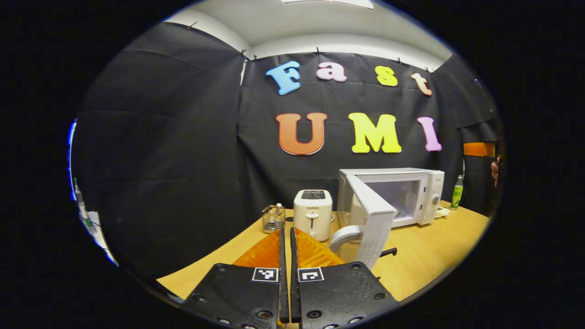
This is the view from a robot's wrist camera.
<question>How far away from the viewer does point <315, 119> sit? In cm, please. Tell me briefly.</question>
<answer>The camera sees point <315, 119> at a depth of 82.1 cm.</answer>
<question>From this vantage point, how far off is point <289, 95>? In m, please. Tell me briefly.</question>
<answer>The distance between the lens and point <289, 95> is 0.858 m.</answer>
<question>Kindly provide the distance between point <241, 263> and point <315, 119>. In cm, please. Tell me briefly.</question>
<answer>The 3D distance between point <241, 263> and point <315, 119> comes to 86.2 cm.</answer>
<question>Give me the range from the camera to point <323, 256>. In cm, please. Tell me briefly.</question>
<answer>In this image, the depth of point <323, 256> is roughly 8.5 cm.</answer>
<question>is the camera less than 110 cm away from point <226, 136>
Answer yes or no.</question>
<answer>Yes.</answer>
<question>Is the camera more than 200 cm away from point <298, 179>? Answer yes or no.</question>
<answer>No.</answer>
